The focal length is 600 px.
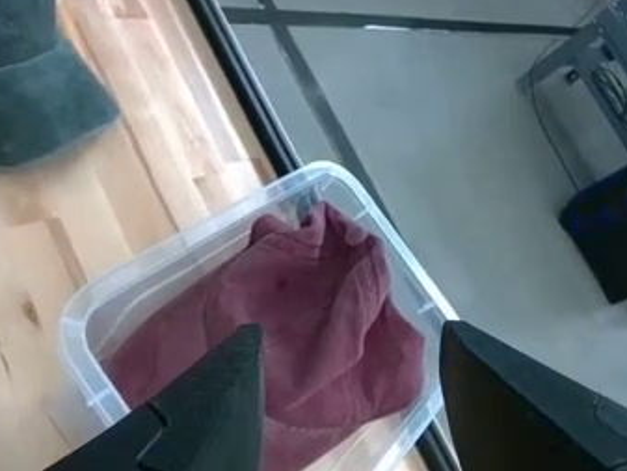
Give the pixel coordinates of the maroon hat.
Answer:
[272,339]

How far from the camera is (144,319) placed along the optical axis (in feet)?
1.207

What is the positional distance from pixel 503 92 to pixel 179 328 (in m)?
2.886

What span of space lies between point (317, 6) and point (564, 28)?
216.3cm

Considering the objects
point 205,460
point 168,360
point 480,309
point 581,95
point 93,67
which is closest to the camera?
point 205,460

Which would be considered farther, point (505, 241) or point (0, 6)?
point (505, 241)

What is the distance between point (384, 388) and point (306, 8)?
85.56 inches

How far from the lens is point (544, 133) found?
3.028 metres

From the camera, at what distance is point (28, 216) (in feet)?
1.507

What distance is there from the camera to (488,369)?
3.37 inches

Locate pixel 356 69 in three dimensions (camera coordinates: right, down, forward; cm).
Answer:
(16.4, -64.1, 236.0)

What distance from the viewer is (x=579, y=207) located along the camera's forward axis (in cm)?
267.6

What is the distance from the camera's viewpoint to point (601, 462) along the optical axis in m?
0.060

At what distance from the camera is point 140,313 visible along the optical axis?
359 millimetres

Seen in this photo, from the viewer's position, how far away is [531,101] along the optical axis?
3.103 meters

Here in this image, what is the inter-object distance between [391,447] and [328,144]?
1.731 m

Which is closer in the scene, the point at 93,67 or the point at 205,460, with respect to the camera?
the point at 205,460

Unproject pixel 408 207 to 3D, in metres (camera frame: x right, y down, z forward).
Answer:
(0.337, -0.099, 2.169)
